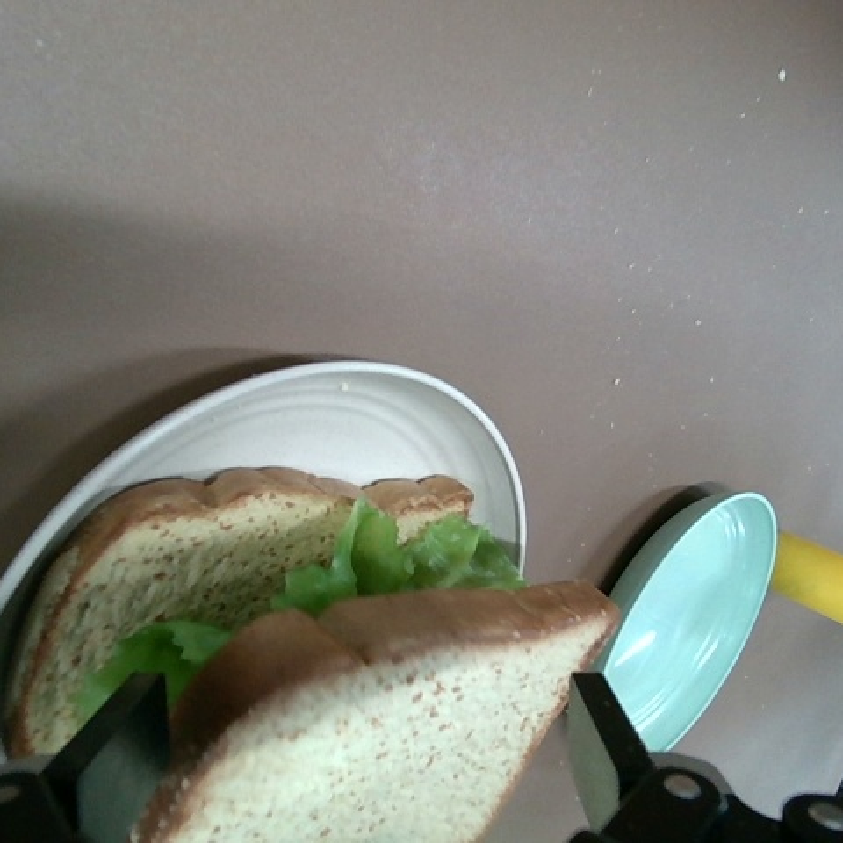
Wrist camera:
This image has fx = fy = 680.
Estimate the gripper-frame move that brings the fingertips to the bread slice near column 385, row 720.

0.00 meters to the right, 0.01 meters down, 0.00 meters forward.

left shift needed to align gripper with the blue plate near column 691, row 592? (Y/N)

N.

What is the forward (approach-axis) distance from the jaw tips to the blue plate?

Roughly 0.31 meters.

